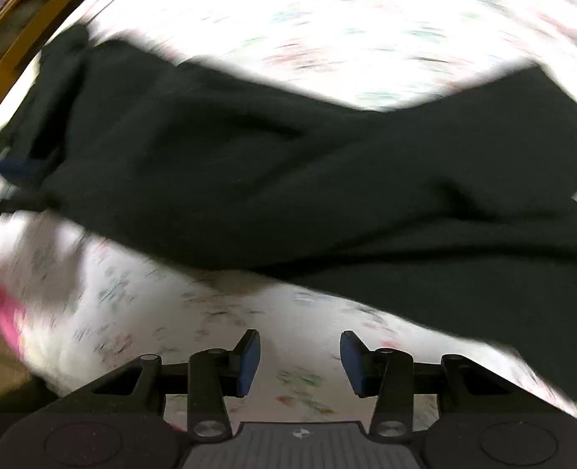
**Question:** How far is the point at column 195, row 142 from me, looking through this camera?
**Answer:** ~6.8 inches.

**Question:** Which one's further back, the pants at column 301, row 177 or the point at column 46, row 177?
**Answer:** The point at column 46, row 177.

**Question:** Report the depth value at the point at column 177, row 55.
**Answer:** ~8.4 inches.

**Question:** Identify the one closer to the camera: the point at column 49, row 244 or the point at column 343, row 174.
**Answer:** The point at column 343, row 174.

**Question:** What's the range from the camera to the point at column 523, row 306?
**Answer:** ~4.7 inches.

